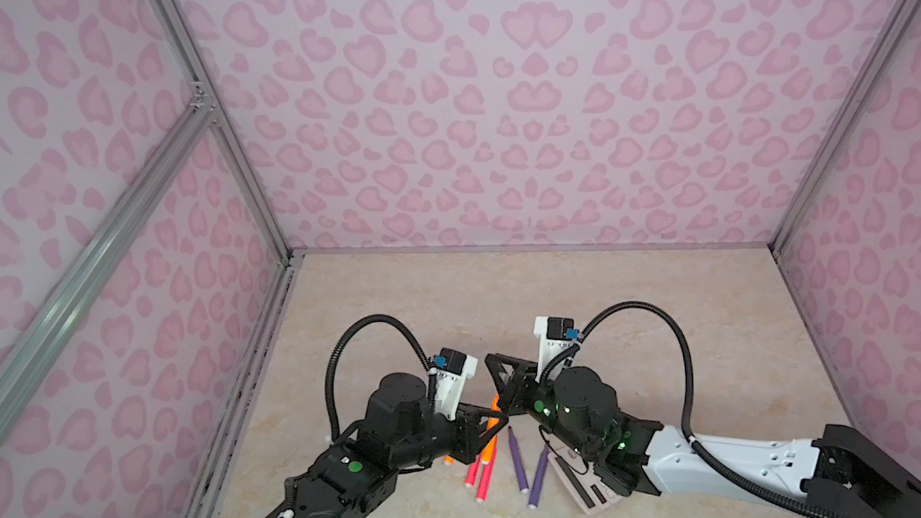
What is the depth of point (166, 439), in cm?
86.7
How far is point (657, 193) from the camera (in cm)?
115.5
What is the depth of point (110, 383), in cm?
74.5
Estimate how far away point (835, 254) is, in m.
1.08
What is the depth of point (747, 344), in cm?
106.1
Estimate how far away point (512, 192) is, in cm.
115.1
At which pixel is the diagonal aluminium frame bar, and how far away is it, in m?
(195, 116), 0.894 m
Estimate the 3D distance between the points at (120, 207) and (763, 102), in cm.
109.9
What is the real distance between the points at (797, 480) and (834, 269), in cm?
77.8
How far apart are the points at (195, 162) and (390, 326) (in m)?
0.58
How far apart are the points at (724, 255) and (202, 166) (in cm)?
111.7
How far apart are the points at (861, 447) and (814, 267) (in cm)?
79.2
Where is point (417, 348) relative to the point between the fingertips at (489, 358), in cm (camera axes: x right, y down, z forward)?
-9.4, -2.6, -9.4
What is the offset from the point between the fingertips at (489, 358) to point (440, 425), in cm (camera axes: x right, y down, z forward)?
-6.3, 7.6, -9.7
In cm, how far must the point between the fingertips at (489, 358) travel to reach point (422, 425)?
15.7
